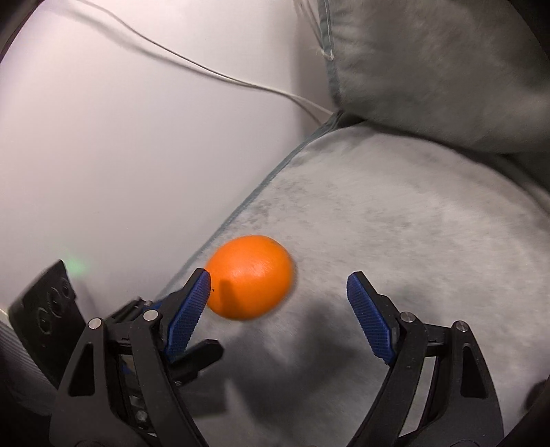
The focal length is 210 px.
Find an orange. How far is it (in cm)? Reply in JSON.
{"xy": [251, 270], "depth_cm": 13.6}
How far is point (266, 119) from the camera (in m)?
0.222
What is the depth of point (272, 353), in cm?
13.4
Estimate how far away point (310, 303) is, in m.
0.147
